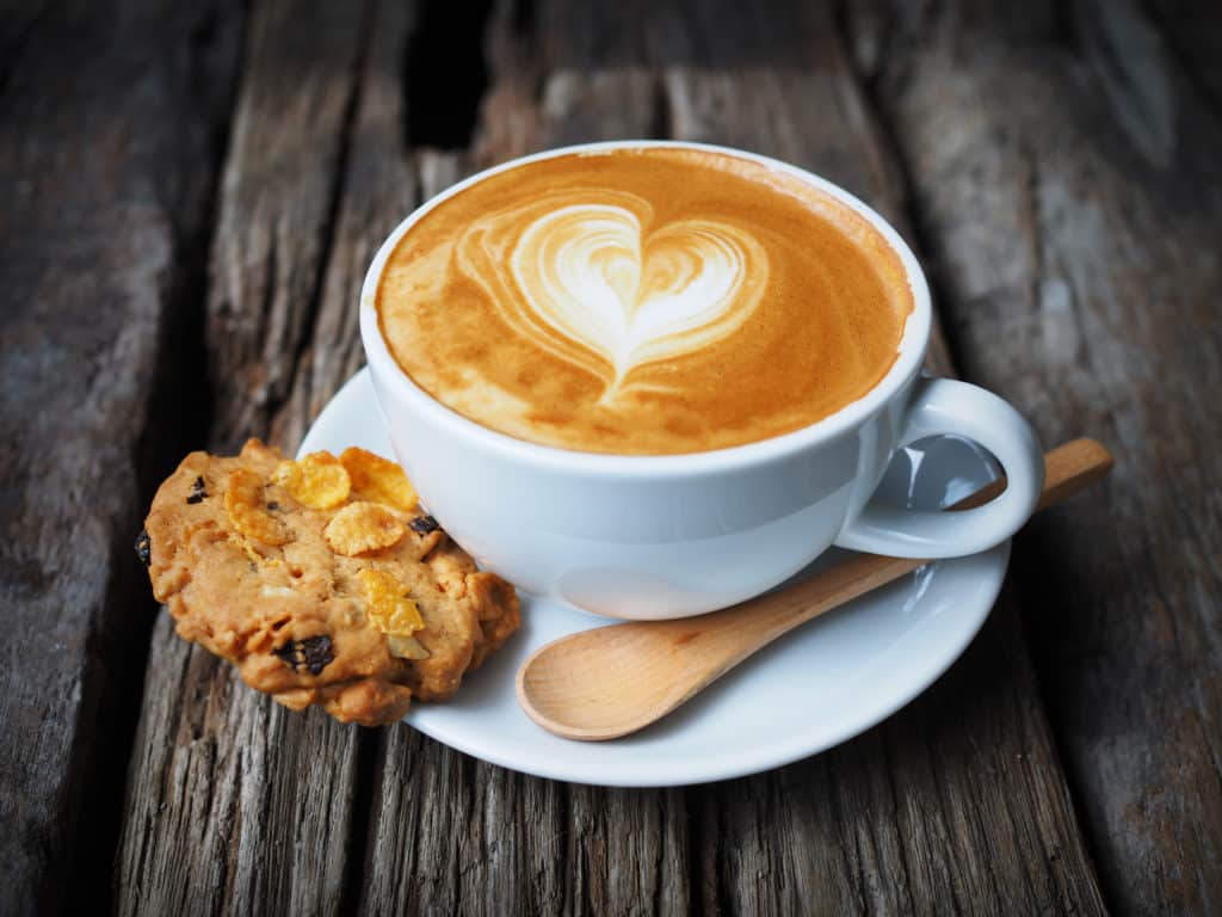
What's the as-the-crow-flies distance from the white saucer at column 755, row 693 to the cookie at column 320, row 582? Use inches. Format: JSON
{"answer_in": 3.4}

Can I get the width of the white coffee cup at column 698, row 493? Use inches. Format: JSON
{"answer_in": 4.6}

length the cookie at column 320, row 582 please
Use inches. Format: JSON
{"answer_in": 2.7}

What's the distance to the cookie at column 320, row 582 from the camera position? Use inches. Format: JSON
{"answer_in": 12.8}

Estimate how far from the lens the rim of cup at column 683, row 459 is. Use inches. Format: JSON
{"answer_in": 12.0}

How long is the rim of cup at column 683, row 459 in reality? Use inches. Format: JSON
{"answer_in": 4.0}

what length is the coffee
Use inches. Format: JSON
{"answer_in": 4.2}

